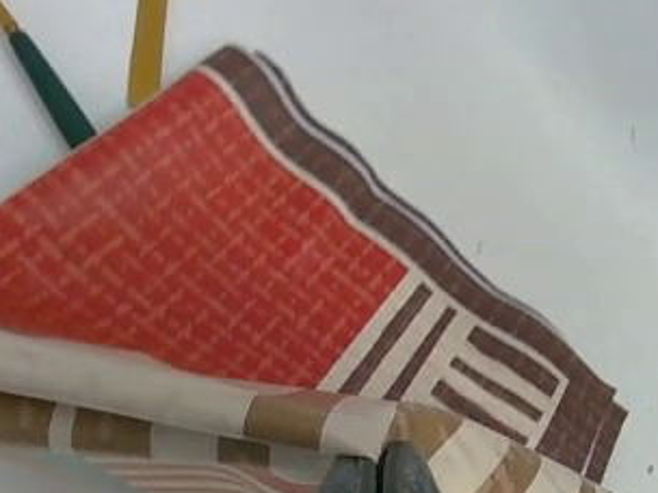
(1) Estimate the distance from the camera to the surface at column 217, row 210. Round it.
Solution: about 44 centimeters
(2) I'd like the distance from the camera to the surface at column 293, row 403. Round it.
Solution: about 16 centimeters
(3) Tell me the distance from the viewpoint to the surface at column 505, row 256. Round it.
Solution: about 48 centimeters
